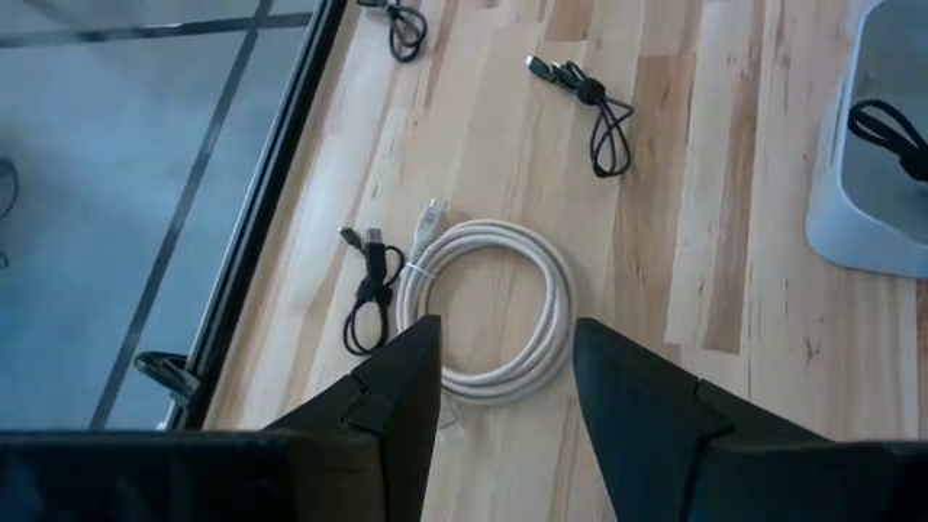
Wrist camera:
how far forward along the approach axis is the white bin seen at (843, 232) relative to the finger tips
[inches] 6.0 inches.
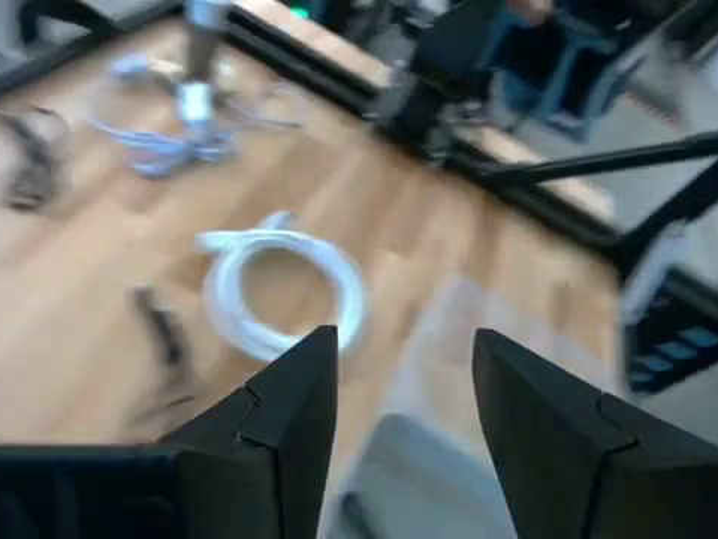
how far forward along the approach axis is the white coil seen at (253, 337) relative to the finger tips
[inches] 10.7 inches.
